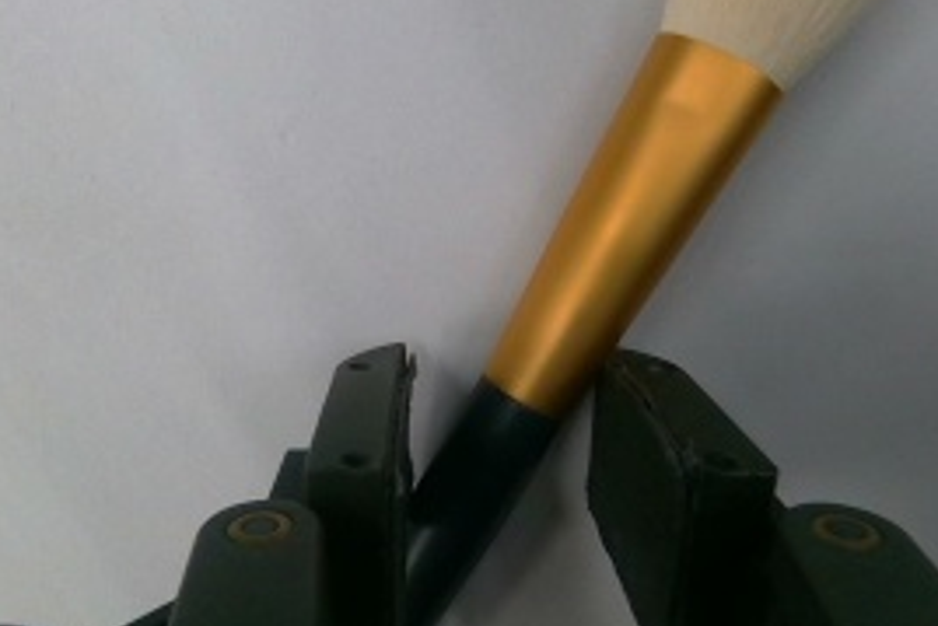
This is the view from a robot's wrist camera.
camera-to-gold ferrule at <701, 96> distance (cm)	9
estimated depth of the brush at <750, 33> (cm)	8
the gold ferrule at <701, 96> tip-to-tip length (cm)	5
